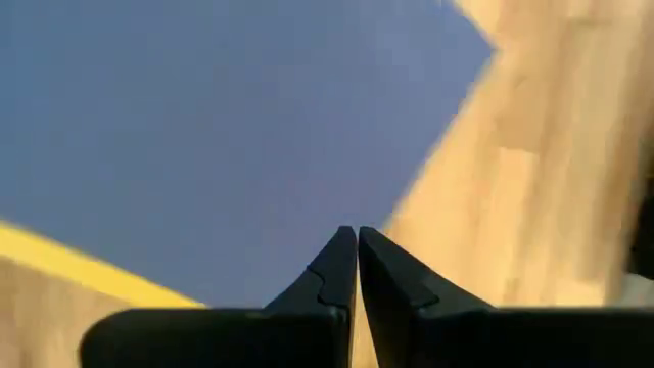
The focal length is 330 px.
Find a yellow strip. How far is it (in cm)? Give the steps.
Location: (35, 251)
Opposite edges: (92, 288), (102, 261)
Size in the image = sqrt((102 - 92)^2 + (288 - 261)^2) = 29 px
Actual size: about 1.4 cm
Distance from the camera = focal length * actual size / size in the image = 330 * 1.4 / 29 = 15.9 cm
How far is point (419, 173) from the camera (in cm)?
22.2
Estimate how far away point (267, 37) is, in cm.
17.2
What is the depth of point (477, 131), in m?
0.235
